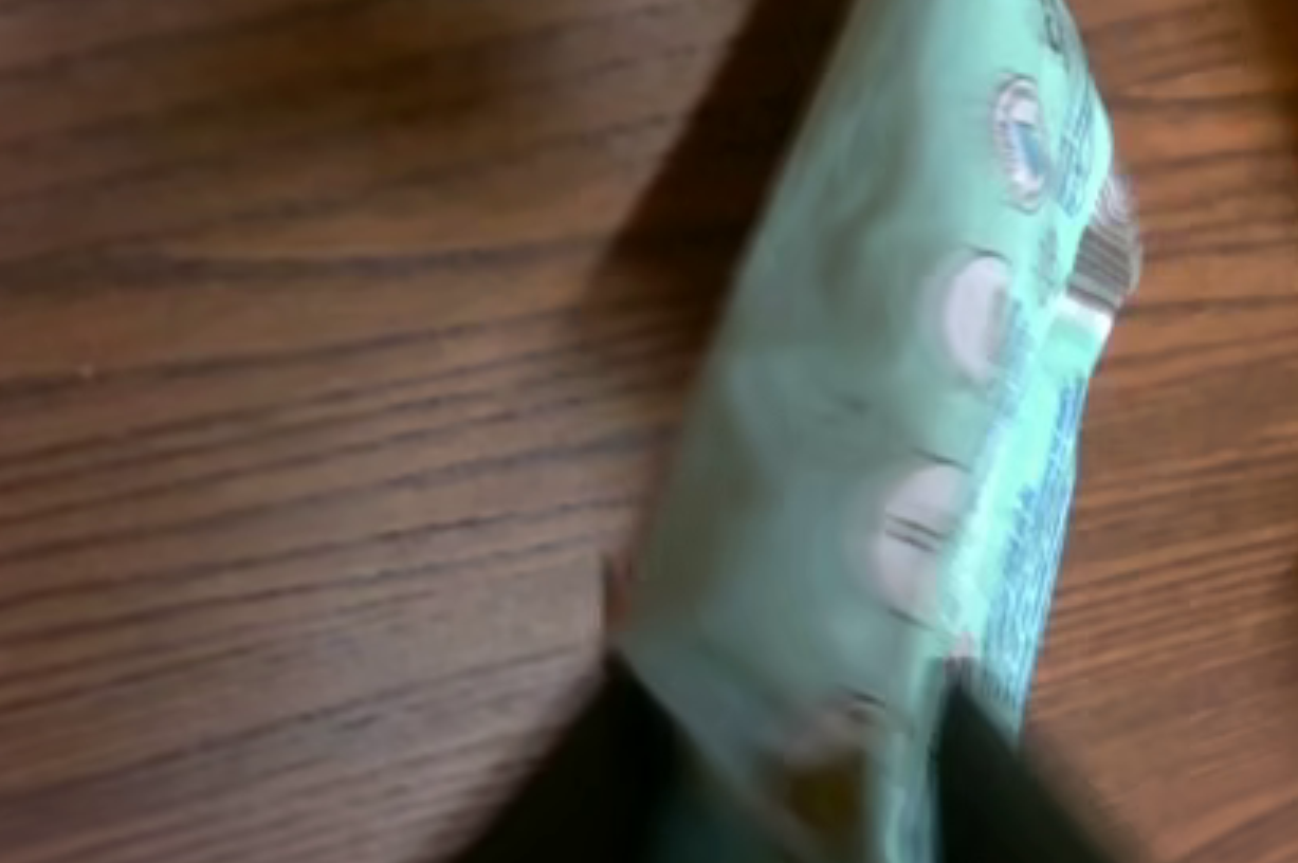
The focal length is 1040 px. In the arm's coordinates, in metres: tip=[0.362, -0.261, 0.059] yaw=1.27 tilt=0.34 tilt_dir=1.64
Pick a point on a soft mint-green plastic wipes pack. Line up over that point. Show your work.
Soft mint-green plastic wipes pack: pixel (858, 534)
Going straight down, the gripper lands at: (646, 427)
Gap right in the picture: about 0.002 m
Gap up in the picture: about 0.024 m (measured parallel to the ground, though from here the point appears below the landing spot)
Picture right, in the arm's axes = (cos(yaw), sin(yaw)) = (cos(1.27), sin(1.27)) = (0.296, 0.955)
Picture up, in the arm's axes = (-sin(yaw), cos(yaw)) = (-0.955, 0.296)
Move = gap right * picture right + gap up * picture up = 0.002 * (0.296, 0.955) + 0.024 * (-0.955, 0.296) = (-0.022, 0.009) m
Target = tip + move = (0.362, -0.261) + (-0.022, 0.009) = (0.340, -0.252) m
Length of the move = sqrt((-0.022)^2 + 0.009^2) = 0.024 m
Already lined up (within 0.02 m)? 0.024 >= 0.02, so no
